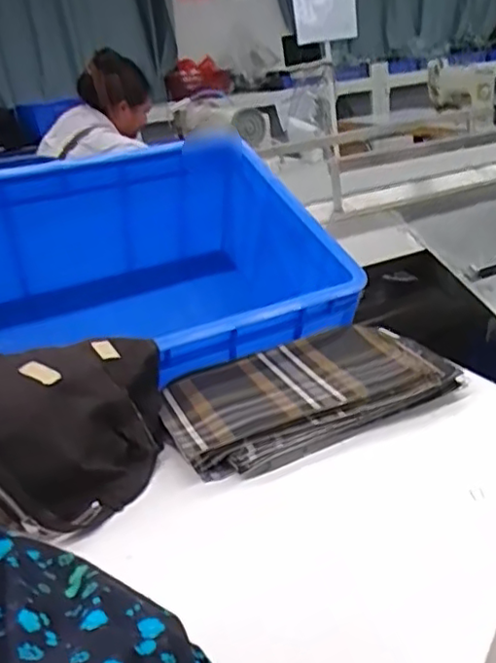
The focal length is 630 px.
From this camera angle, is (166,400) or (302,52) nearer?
(166,400)

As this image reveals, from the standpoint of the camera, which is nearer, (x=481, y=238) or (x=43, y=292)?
(x=43, y=292)

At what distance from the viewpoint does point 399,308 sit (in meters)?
2.093

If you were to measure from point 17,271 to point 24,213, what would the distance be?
8.9cm

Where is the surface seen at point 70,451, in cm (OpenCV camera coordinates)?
(-14.9, 10.2, 53.6)

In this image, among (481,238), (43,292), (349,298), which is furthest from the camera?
(481,238)

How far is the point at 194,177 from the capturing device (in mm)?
936

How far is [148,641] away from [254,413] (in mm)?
357

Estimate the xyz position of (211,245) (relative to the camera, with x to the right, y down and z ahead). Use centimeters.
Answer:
(-5.5, -13.2, 101.6)

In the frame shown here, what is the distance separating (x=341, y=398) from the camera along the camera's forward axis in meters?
0.589

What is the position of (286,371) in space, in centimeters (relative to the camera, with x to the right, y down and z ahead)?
(4.1, 4.3, 66.6)

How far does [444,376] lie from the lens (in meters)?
0.623

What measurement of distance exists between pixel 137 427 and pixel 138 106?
5.724 feet

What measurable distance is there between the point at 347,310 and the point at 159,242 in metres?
0.350

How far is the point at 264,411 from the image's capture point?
58.9 centimetres

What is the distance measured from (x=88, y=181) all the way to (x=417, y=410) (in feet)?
1.719

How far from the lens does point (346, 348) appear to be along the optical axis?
0.686 m

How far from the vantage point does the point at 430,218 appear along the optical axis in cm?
122.2

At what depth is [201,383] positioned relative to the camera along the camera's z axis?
0.659m

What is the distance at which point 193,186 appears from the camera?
945mm

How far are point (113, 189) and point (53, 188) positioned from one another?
3.15 inches

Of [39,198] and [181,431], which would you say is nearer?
[181,431]

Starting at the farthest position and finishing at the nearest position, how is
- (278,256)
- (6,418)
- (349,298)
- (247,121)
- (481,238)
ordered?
(247,121)
(481,238)
(278,256)
(349,298)
(6,418)
